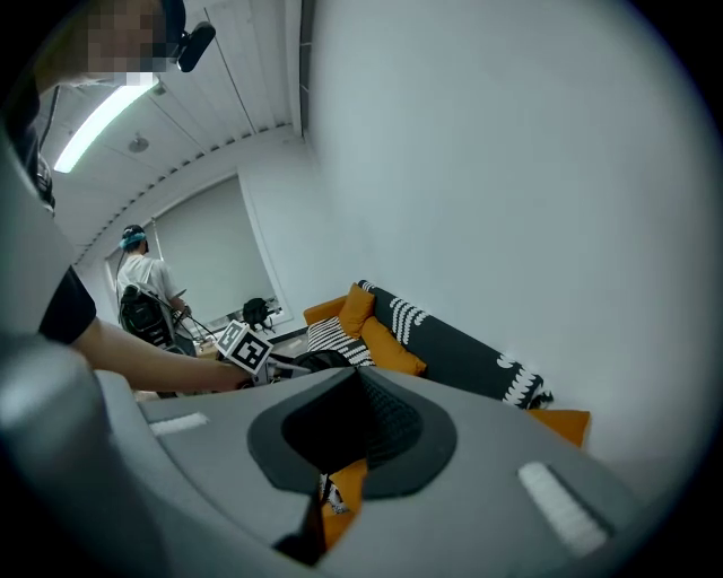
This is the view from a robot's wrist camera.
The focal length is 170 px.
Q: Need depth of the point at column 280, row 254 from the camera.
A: 2073 mm.
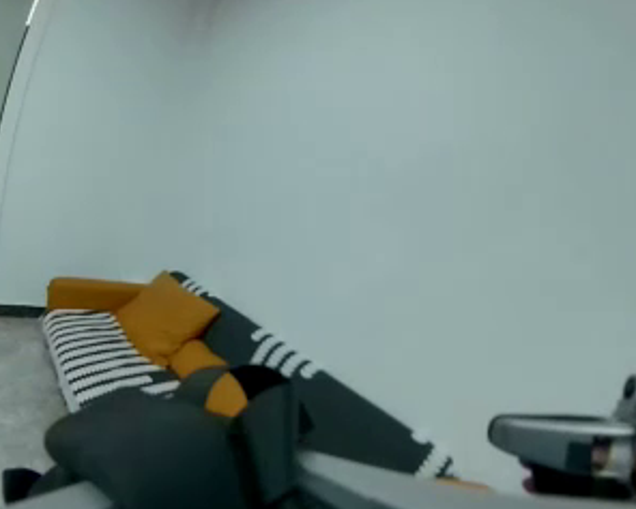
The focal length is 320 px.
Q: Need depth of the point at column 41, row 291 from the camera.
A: 1606 mm.
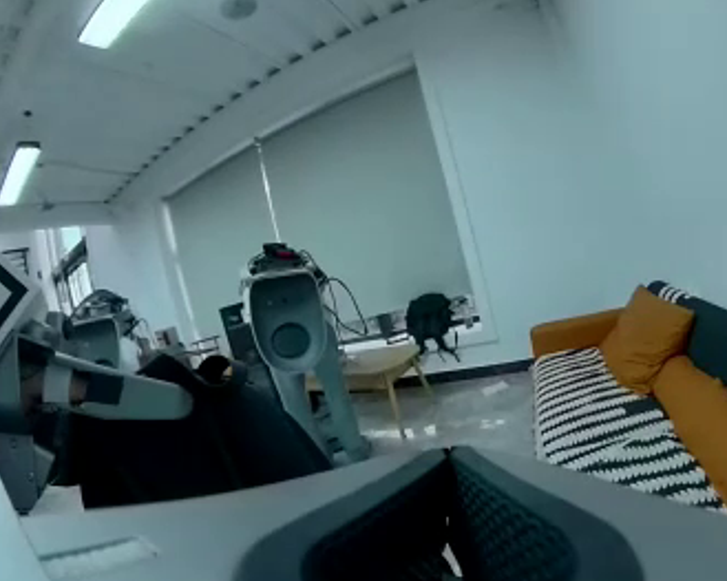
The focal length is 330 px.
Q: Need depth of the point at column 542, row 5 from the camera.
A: 1623 mm.
